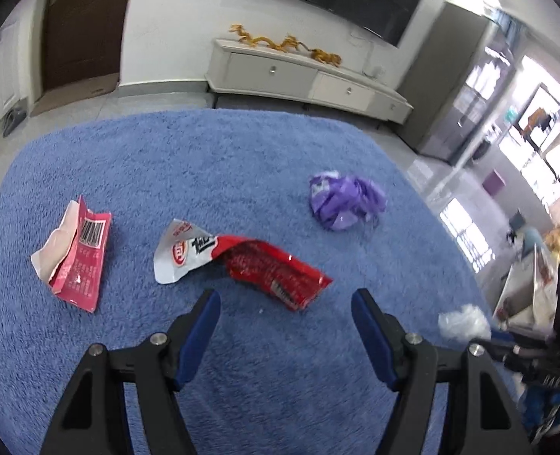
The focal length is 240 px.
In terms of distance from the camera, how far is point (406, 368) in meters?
0.060

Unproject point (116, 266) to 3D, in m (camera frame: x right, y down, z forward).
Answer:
(-0.116, 0.027, 0.135)

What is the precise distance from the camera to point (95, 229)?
0.421ft

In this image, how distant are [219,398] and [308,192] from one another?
20.3 centimetres

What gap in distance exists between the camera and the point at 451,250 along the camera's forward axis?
10.57 inches

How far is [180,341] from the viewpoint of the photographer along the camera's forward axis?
0.071 meters

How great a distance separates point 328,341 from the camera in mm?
151

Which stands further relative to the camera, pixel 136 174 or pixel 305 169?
pixel 305 169

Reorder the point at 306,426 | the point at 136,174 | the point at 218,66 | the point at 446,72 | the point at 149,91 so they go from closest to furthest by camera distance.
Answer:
the point at 306,426
the point at 136,174
the point at 218,66
the point at 149,91
the point at 446,72

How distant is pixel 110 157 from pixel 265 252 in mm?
196

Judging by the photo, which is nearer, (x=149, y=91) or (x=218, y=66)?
(x=218, y=66)

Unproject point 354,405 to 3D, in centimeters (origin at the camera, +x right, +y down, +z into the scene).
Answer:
(5.1, 12.4, 12.3)

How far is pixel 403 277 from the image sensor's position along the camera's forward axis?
209mm

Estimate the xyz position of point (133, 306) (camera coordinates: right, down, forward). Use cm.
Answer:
(-9.5, 5.1, 12.4)

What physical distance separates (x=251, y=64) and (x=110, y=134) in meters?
1.198

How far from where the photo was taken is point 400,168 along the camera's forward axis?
155.2cm

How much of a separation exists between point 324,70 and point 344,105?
38.5 cm

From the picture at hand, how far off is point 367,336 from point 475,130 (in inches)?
125.62

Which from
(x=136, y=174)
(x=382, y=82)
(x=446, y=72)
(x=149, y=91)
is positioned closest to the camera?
(x=136, y=174)

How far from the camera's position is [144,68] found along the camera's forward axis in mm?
1064

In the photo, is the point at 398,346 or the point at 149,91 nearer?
the point at 398,346

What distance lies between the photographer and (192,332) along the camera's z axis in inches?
3.07

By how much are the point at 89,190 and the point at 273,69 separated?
1361mm
